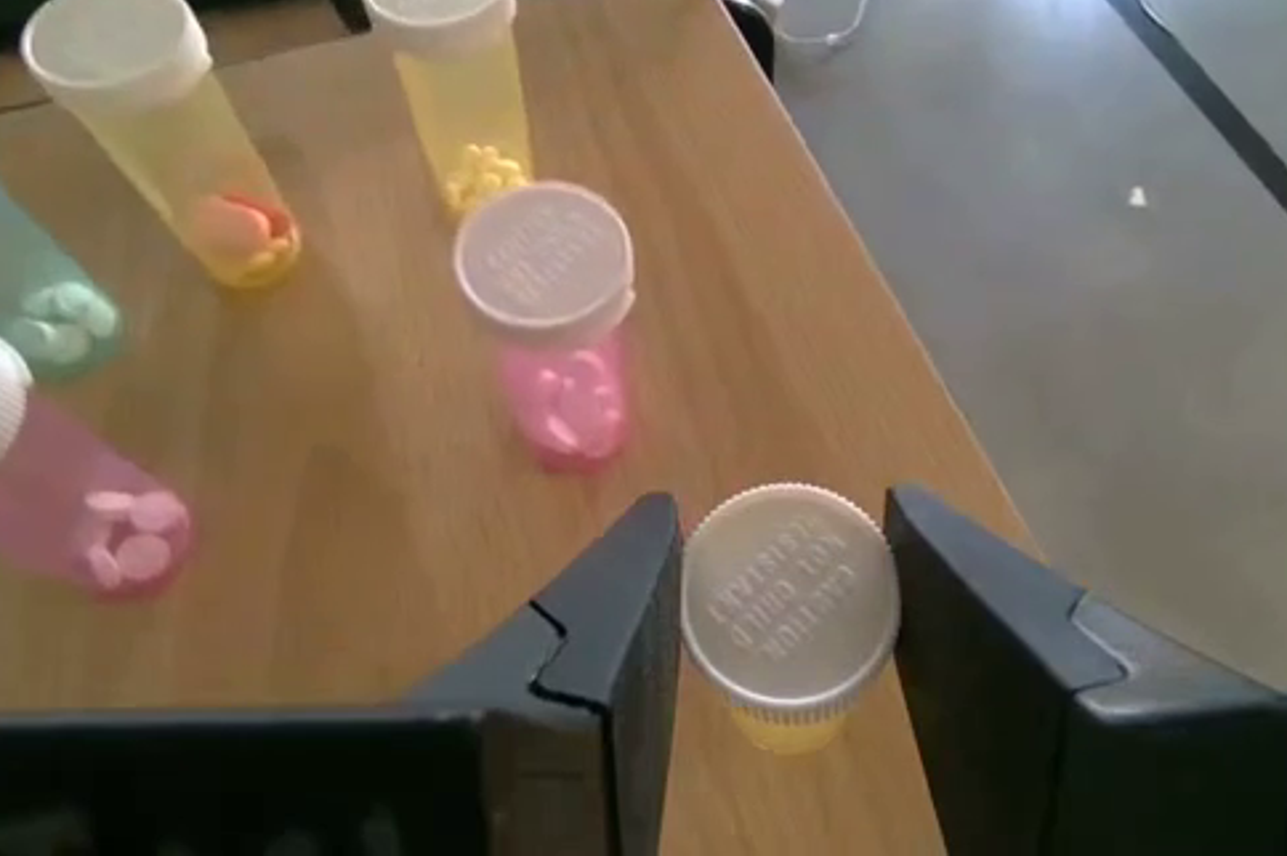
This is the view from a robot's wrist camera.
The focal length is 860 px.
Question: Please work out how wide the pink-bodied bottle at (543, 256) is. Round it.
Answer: Approx. 2 centimeters.

